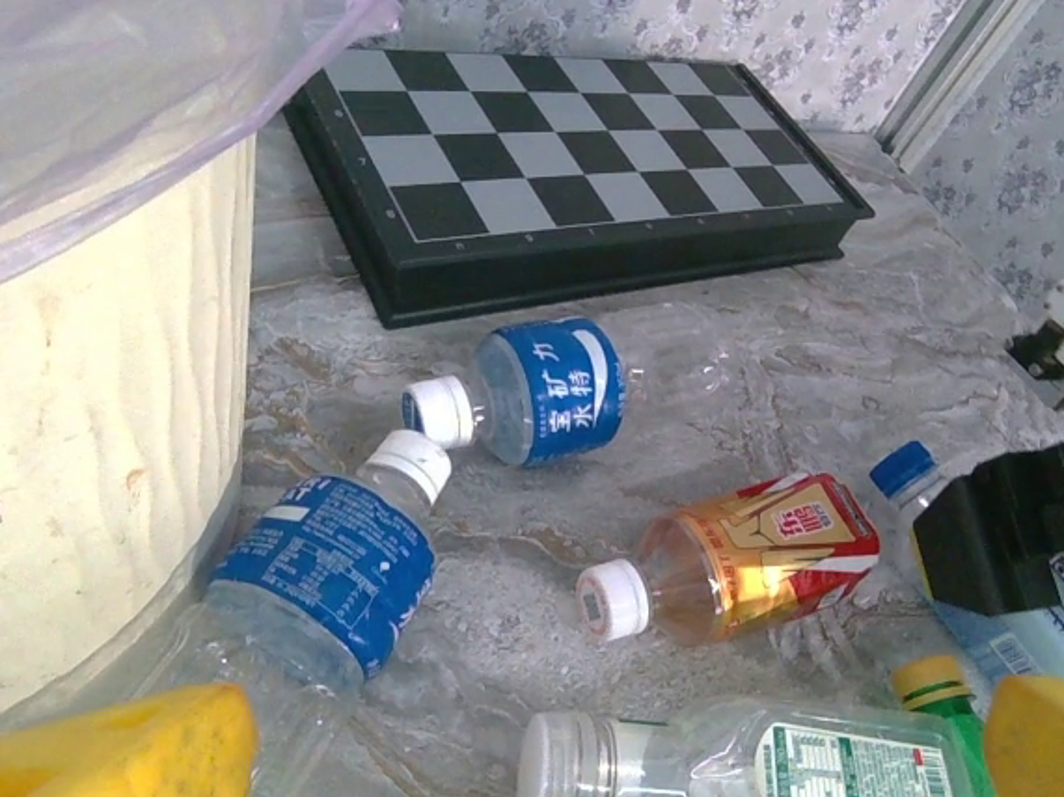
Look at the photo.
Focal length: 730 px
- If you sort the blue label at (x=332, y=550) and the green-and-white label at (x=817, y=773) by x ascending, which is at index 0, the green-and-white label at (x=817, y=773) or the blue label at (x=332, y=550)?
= the blue label
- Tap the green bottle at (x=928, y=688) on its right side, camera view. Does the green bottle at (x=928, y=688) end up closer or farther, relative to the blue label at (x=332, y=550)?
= closer
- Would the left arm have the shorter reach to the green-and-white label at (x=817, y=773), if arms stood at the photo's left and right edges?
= no
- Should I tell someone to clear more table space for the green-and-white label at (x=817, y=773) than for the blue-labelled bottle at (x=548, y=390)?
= no
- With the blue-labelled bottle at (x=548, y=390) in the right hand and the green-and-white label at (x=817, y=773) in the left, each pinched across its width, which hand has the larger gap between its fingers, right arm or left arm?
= right arm
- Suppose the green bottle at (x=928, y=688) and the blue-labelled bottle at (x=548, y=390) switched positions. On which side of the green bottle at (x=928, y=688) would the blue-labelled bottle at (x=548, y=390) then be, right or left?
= right
